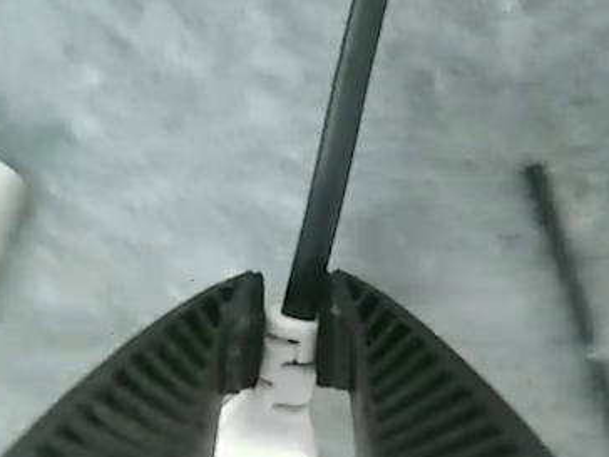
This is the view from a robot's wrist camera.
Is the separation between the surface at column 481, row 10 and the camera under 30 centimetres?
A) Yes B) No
A) Yes
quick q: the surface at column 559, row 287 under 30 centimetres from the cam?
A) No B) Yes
B) Yes
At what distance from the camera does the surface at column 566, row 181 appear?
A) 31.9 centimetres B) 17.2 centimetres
B) 17.2 centimetres
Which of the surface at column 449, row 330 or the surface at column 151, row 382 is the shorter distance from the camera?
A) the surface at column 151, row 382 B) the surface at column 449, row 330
A) the surface at column 151, row 382
